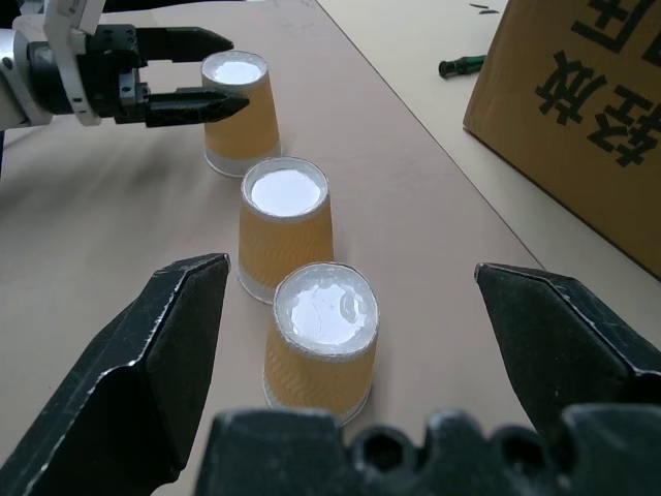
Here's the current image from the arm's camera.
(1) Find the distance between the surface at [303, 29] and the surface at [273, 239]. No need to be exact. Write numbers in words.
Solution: four hundred thirty-four millimetres
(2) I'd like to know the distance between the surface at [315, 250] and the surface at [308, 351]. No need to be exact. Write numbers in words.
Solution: eighty-five millimetres
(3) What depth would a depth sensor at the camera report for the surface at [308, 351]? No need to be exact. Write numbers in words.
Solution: one hundred eighty-seven millimetres
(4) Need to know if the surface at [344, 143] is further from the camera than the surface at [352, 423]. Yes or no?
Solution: yes
